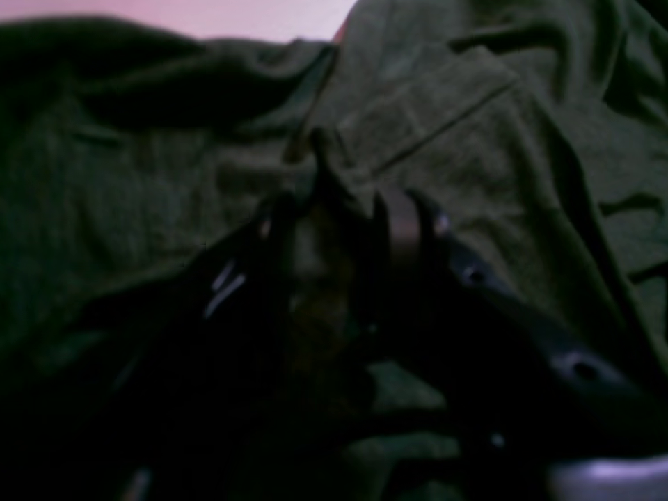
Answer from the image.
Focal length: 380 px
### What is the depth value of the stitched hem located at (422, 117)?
around 6 inches

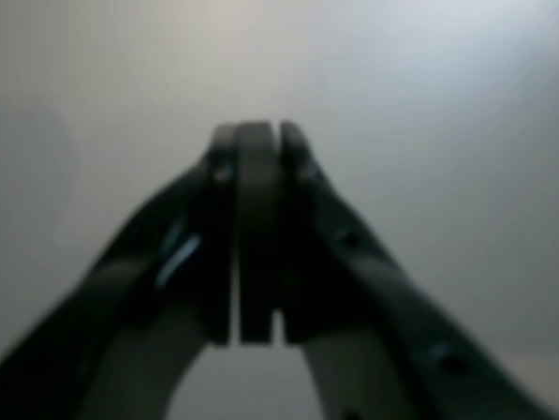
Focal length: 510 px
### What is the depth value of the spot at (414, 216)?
around 9 inches

